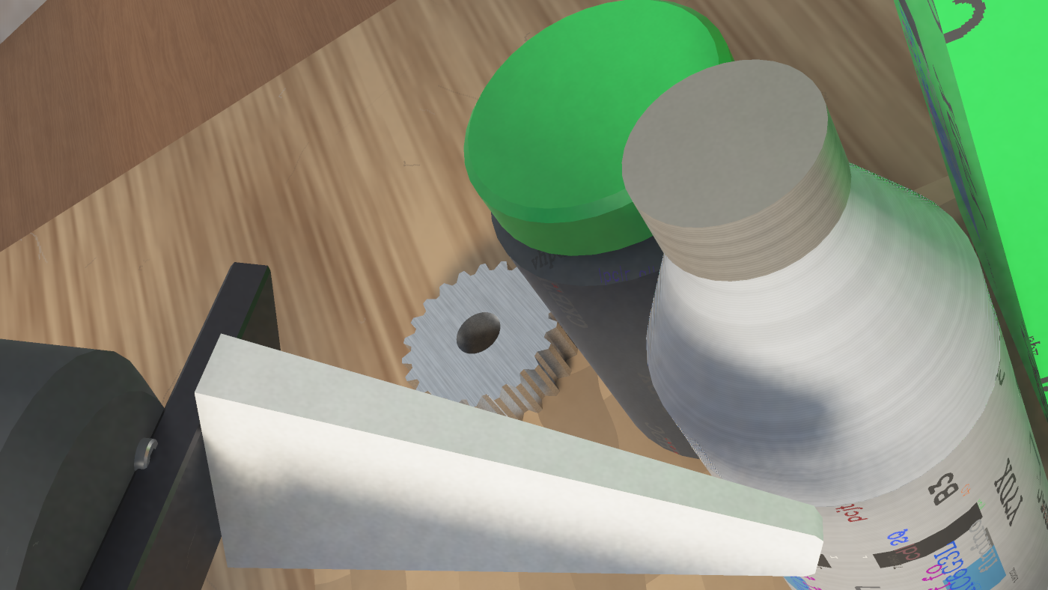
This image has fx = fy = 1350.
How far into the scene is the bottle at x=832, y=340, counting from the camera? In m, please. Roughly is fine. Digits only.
0.20

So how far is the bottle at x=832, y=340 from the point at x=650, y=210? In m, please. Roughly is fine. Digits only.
0.03

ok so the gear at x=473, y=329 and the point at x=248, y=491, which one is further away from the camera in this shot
gear at x=473, y=329

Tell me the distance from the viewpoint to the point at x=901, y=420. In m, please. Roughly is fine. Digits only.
0.20

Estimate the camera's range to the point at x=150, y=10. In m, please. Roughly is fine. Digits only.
2.34

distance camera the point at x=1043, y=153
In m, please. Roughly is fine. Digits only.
0.22

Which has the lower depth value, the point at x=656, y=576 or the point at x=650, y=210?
point at x=650, y=210

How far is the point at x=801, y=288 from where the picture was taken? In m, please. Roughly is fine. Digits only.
0.19

